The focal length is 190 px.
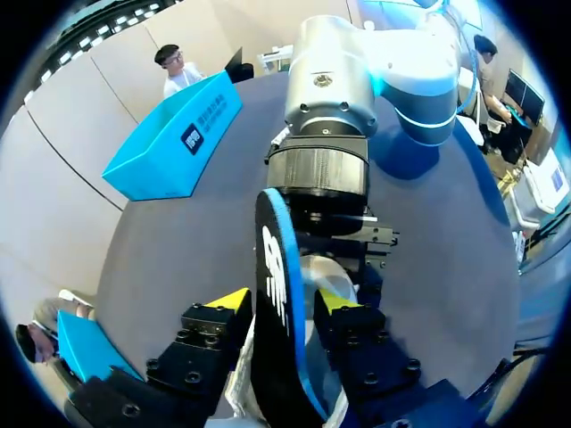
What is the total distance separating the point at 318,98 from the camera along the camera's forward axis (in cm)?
13.2

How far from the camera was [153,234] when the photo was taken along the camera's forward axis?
0.340 metres

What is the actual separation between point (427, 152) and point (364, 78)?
8.99 inches

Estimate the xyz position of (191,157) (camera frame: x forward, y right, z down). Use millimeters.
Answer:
(348, -195, -128)

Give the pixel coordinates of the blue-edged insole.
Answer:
(272, 259)

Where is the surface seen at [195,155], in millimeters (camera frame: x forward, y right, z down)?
(359, -190, -135)

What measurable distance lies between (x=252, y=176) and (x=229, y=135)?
0.615 feet

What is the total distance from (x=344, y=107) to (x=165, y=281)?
0.362 m

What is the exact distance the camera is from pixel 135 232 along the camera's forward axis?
36.8 cm

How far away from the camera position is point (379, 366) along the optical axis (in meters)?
0.046

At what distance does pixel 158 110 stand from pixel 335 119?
2.215ft

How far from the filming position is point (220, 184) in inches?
13.75

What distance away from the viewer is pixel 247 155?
37.1 cm

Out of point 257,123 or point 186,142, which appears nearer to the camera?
point 186,142

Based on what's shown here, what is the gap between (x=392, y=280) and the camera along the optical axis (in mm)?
193

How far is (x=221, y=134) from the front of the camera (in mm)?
436

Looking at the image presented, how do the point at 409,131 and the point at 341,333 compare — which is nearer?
the point at 341,333

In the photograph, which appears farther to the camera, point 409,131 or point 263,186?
point 263,186
